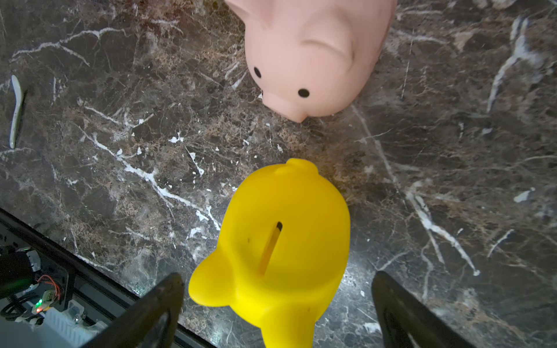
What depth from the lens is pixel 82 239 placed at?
318 mm

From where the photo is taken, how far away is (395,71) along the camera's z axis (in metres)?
0.18

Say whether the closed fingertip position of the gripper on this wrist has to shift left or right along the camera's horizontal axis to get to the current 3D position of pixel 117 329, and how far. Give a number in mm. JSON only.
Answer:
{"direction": "left", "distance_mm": 52}

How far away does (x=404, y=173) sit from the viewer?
0.588 ft

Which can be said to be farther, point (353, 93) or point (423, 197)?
point (423, 197)

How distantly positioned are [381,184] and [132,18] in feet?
1.27

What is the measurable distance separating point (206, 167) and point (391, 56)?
22.6cm

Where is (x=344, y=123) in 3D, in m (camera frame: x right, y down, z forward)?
(0.067, -0.047, 0.194)

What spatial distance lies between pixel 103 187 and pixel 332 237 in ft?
1.15

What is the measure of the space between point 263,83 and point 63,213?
0.42 metres

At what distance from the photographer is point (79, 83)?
315mm

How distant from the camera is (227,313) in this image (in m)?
0.24

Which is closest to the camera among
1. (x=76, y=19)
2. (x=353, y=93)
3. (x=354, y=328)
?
(x=353, y=93)

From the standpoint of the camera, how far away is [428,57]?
0.17m

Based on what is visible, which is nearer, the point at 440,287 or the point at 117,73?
the point at 440,287

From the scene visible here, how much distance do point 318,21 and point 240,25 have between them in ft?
0.54

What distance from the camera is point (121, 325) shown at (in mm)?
63

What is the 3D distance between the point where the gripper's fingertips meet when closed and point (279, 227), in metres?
0.04

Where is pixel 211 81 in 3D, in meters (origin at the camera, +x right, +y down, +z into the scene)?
(-0.082, -0.106, 0.240)

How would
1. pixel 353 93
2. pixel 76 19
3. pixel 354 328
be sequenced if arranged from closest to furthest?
pixel 353 93 < pixel 354 328 < pixel 76 19

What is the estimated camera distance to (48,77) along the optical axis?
34.0 centimetres

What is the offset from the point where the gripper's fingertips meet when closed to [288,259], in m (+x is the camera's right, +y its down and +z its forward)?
(0.006, -0.002, 0.022)

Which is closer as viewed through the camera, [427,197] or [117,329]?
[117,329]

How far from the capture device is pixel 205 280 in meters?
0.11

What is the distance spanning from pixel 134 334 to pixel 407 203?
0.20m

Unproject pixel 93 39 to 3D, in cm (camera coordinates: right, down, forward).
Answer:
(-28.8, -19.6, 30.4)

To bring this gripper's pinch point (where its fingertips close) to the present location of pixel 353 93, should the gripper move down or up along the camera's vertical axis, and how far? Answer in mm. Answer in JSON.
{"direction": "up", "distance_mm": 101}
